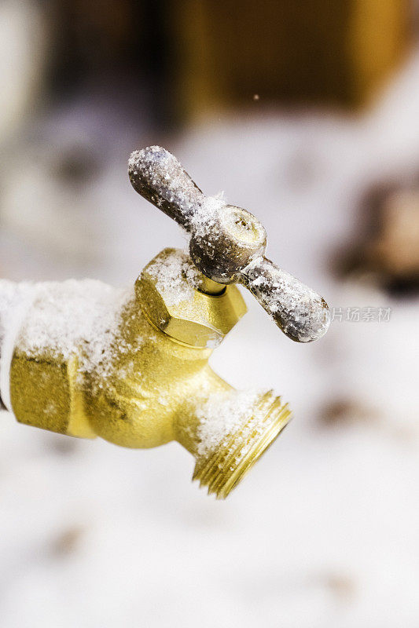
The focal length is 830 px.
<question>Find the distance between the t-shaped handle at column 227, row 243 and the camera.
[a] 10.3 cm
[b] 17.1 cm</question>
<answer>b</answer>
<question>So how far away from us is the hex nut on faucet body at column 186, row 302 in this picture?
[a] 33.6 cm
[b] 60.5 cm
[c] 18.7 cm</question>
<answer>c</answer>
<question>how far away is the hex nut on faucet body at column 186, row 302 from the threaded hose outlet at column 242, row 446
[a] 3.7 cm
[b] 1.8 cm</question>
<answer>a</answer>
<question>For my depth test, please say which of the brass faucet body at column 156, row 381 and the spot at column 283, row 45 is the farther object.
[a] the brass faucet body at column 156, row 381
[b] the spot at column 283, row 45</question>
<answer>b</answer>
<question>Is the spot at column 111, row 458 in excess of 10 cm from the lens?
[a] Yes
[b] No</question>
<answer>a</answer>
